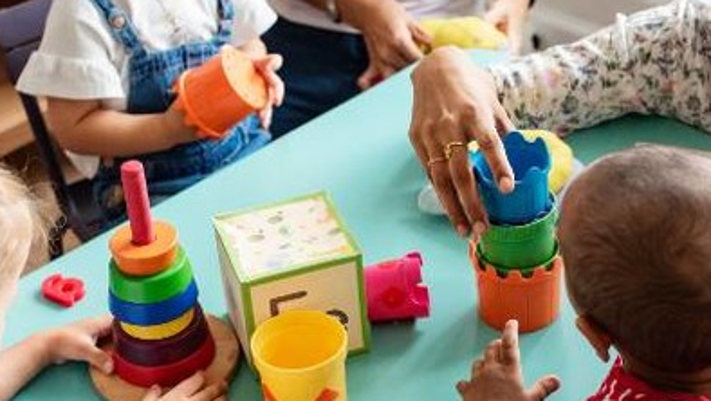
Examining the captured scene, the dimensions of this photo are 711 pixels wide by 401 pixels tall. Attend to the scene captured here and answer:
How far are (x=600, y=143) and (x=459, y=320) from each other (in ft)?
1.25

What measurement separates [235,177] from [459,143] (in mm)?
318

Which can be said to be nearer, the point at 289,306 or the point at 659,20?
the point at 289,306

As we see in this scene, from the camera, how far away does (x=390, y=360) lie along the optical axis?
1.37 meters

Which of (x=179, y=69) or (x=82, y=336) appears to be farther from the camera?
(x=179, y=69)

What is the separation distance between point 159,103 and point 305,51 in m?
0.50

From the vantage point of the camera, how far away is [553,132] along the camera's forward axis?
170 cm

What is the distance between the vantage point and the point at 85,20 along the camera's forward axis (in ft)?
6.15

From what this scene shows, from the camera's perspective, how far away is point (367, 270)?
55.9 inches

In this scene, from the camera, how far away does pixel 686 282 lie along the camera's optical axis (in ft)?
3.52

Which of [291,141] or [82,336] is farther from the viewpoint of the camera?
[291,141]

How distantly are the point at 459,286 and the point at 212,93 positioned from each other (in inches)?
18.5

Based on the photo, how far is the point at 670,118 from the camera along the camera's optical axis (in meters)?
1.72

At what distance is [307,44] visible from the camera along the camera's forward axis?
2.39m

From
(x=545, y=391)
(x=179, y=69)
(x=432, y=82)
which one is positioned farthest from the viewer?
(x=179, y=69)

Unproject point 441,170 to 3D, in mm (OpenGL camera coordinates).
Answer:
(95, 33, -1480)

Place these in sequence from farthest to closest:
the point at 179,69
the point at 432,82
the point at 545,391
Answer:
the point at 179,69 → the point at 432,82 → the point at 545,391

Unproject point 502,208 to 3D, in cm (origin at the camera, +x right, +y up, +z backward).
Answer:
(15, -1, -135)

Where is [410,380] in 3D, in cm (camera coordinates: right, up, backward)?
(5, -18, -134)

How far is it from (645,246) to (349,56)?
133cm

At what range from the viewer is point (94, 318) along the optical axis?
1.43m

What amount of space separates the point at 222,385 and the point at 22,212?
0.87 feet

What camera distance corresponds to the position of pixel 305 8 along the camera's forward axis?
240 cm
